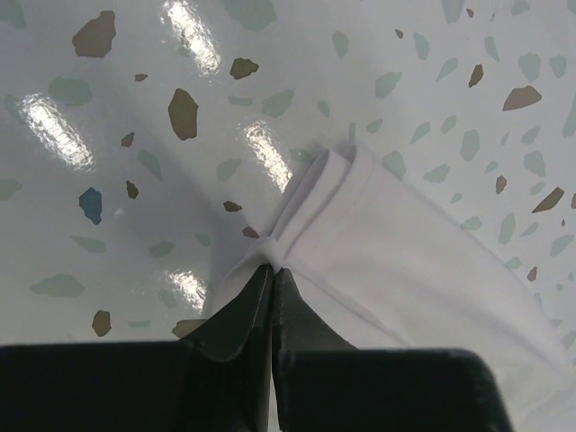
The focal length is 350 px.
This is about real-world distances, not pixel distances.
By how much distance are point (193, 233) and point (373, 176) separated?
3.70 inches

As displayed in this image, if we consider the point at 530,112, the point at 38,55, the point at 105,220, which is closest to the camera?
the point at 38,55

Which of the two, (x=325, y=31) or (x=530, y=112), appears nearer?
(x=325, y=31)

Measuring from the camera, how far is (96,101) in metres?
0.141

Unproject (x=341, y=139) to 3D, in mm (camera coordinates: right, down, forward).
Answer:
(24, -40, 176)

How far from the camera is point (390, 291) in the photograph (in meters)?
0.201

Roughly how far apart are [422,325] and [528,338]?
0.284ft

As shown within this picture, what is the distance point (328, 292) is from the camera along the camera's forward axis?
7.53 inches

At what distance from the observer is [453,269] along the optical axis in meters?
0.211

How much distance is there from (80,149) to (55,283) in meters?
0.061

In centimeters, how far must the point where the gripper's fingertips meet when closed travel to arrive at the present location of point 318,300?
5.1

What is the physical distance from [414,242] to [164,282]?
0.135 metres

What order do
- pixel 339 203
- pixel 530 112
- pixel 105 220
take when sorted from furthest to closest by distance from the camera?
pixel 530 112 → pixel 339 203 → pixel 105 220

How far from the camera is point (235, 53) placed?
0.151m

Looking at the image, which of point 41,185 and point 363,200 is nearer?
point 41,185

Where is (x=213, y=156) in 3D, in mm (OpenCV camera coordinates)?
(-37, -29, 160)

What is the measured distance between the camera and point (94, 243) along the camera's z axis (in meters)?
0.156

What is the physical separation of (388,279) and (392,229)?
1.17 inches

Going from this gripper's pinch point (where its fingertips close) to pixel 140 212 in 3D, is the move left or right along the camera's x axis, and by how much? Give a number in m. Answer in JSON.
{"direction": "left", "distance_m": 0.061}

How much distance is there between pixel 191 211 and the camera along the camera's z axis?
0.164 metres

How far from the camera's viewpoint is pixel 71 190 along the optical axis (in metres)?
0.147

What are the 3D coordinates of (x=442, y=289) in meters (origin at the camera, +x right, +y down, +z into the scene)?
(0.090, 0.042, 0.211)

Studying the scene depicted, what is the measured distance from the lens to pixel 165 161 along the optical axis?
15.5 centimetres

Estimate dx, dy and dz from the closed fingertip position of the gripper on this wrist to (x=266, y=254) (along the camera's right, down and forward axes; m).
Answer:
(-0.005, -0.007, 0.026)

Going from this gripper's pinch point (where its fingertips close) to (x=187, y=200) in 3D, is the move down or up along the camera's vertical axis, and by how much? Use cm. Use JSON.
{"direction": "up", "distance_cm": 3.3}

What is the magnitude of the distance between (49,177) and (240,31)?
10.1 cm
